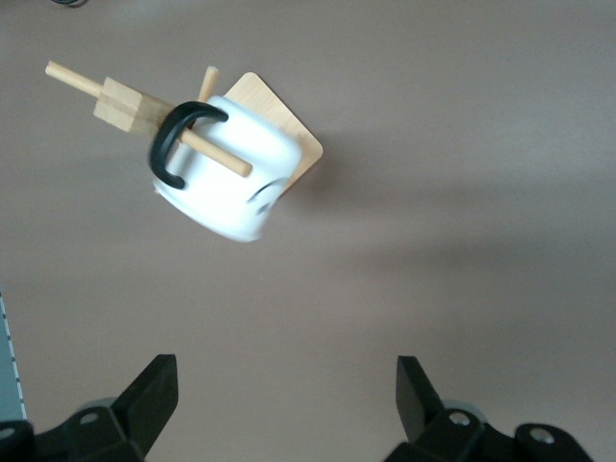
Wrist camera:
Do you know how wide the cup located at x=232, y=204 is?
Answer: 10.5 centimetres.
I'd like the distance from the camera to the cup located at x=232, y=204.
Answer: 28.1 centimetres.
